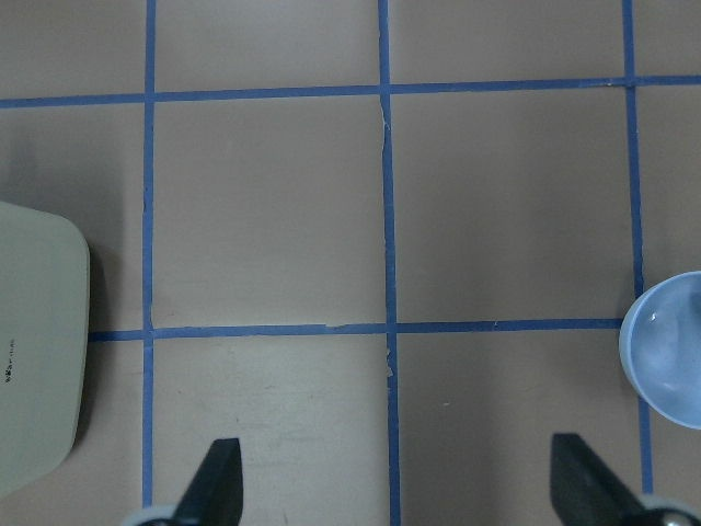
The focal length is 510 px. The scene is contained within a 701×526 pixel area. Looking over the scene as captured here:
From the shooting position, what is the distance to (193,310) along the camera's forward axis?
0.500 m

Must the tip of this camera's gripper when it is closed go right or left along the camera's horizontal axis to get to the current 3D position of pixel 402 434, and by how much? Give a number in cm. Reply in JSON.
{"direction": "right", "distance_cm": 3.5}

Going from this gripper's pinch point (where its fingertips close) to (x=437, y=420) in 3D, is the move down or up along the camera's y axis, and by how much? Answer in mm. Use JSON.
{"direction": "down", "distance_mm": 91}

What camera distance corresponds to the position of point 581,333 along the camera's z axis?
1.604ft

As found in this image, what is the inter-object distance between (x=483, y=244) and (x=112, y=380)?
387mm

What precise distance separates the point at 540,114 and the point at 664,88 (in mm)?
125

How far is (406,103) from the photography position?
0.505 m

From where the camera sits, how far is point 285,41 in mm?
513

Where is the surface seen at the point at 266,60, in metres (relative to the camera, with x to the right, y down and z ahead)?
(-0.087, -0.206, 0.512)

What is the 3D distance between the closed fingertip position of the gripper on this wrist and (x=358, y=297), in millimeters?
337

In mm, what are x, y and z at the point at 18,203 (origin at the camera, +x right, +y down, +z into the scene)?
(-338, -62, 511)

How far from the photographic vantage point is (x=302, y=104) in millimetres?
508

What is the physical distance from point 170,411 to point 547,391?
1.196 feet

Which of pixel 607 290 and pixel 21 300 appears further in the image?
pixel 607 290

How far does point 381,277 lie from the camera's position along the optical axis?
497 millimetres

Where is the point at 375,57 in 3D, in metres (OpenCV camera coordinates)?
(0.022, -0.208, 0.509)

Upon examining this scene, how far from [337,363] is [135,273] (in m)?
0.219

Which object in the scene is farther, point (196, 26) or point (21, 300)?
point (196, 26)

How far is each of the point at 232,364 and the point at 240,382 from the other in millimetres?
20

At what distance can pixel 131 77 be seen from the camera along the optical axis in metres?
0.515

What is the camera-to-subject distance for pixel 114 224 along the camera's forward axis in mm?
507

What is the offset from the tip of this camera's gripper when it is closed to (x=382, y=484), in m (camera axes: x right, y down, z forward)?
(0.016, 0.152, 0.325)

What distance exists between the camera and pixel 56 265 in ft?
1.455

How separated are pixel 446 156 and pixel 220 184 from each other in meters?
0.226
